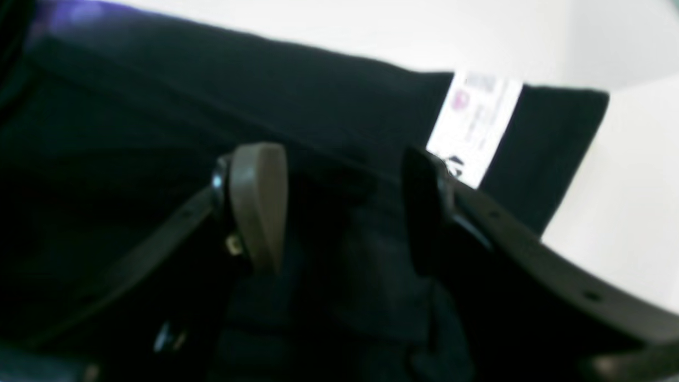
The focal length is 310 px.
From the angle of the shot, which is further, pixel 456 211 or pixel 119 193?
pixel 119 193

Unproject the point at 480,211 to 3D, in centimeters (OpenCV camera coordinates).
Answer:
(3.5, 0.5, 7.6)

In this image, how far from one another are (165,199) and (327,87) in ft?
0.29

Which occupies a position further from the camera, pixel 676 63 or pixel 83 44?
pixel 676 63

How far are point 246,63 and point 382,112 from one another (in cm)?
7.0

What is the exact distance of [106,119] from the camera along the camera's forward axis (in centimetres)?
12.6

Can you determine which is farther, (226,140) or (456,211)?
(226,140)

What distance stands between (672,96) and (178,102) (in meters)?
0.29

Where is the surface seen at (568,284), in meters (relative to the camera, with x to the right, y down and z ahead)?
(0.041, 0.017, 0.053)

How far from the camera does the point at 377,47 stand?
162 mm

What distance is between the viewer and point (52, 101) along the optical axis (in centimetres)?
12.9

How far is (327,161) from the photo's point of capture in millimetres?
132

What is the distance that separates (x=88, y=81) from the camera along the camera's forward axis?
13.2 centimetres

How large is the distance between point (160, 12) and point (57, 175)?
0.09 meters

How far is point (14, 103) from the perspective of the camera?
126mm

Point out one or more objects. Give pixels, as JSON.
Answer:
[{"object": "white printed tag", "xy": [476, 128]}]

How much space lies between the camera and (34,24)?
0.14 m

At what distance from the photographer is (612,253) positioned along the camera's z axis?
170 mm
